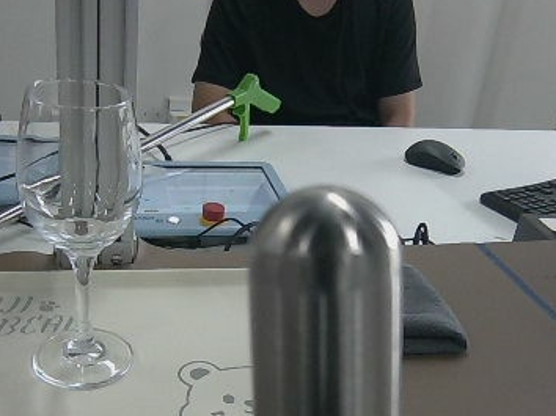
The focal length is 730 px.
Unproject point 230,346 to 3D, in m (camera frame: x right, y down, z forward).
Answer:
(-0.037, 0.107, 0.557)

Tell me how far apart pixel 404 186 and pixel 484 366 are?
670mm

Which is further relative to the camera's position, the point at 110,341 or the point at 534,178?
the point at 534,178

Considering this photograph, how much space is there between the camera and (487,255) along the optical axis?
76.7cm

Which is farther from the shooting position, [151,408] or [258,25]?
[258,25]

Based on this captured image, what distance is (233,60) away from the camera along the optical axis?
1600mm

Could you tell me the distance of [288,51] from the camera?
1.589 metres

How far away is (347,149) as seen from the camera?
135.6 centimetres

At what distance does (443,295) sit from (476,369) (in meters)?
0.114

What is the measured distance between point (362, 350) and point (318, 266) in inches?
0.46

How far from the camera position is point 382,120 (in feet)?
5.549

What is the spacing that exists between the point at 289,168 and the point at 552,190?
0.440m

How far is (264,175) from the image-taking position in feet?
3.658

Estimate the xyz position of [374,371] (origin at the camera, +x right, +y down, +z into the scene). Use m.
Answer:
(0.012, 0.020, 0.087)

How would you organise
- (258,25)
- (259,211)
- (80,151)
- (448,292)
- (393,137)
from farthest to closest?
(258,25) > (393,137) > (259,211) > (448,292) > (80,151)

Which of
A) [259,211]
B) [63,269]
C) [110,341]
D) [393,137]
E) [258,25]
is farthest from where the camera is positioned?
[258,25]

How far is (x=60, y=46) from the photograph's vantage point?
1.843 feet

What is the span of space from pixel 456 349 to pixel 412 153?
2.520 ft

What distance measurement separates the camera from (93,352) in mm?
519

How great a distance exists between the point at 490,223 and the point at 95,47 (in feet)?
2.424

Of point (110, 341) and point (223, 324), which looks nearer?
point (110, 341)

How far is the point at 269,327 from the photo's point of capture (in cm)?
8.8

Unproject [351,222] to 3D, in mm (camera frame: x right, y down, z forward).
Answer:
(9, 2, 86)
